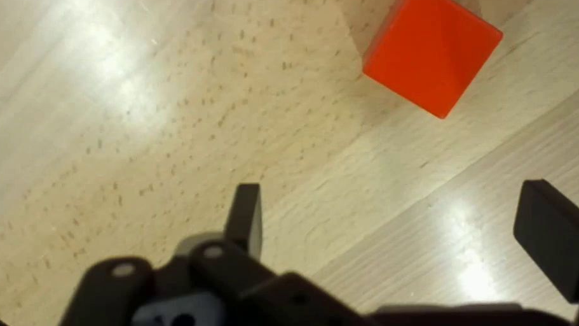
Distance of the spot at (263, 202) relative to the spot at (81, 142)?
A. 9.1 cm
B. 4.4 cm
A

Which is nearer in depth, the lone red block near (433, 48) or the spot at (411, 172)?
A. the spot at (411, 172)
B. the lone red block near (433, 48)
B

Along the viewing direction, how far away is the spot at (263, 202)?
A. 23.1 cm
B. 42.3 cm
A

